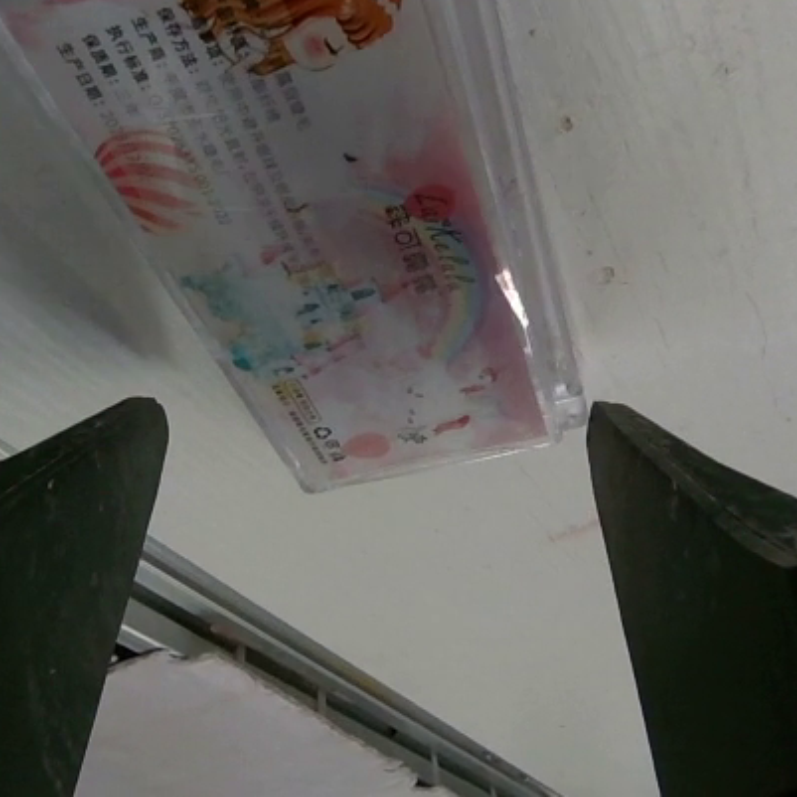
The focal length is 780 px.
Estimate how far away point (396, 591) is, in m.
0.23
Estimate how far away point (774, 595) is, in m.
0.07
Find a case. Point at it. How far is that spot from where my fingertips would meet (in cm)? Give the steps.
Where the fingertips would meet: at (372, 415), depth ≈ 14.9 cm
Case: at (259, 36), depth ≈ 10.1 cm
Ahead = object depth - fingertip depth = 10.1 - 14.9 = -4.8 cm
Right of the fingertips ≈ -1.3 cm
Down from the fingertips ≈ -5.4 cm
Total distance = √(ahead² + right² + down²) = √((-4.8)² + (-1.3)² + (-5.4)²) = 7.3 cm
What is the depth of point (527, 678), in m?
0.28
